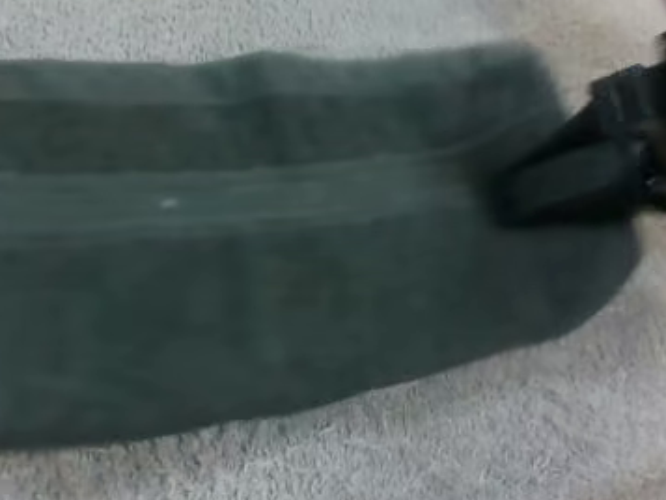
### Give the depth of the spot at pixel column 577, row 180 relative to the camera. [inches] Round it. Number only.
17

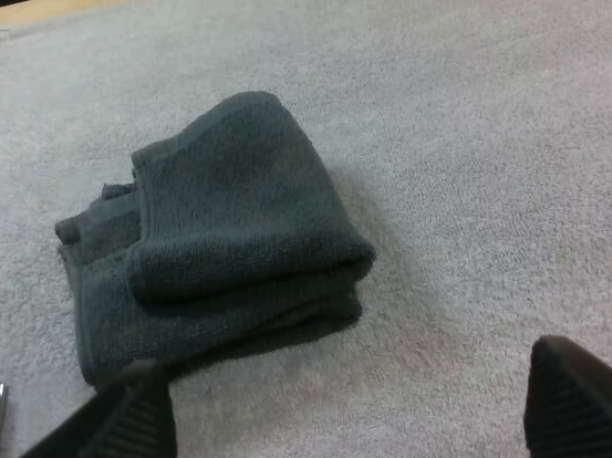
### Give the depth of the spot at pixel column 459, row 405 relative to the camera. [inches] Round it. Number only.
12

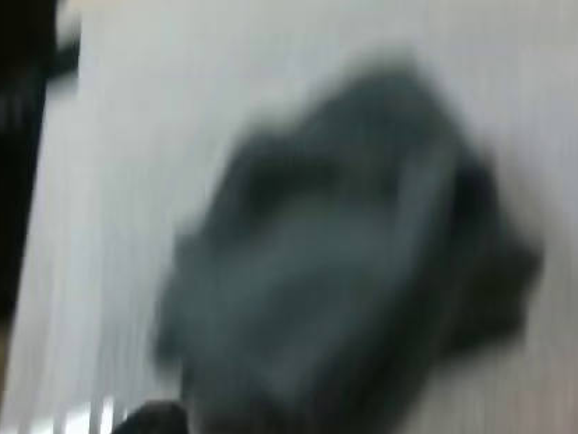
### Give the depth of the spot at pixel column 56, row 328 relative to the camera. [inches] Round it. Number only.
18

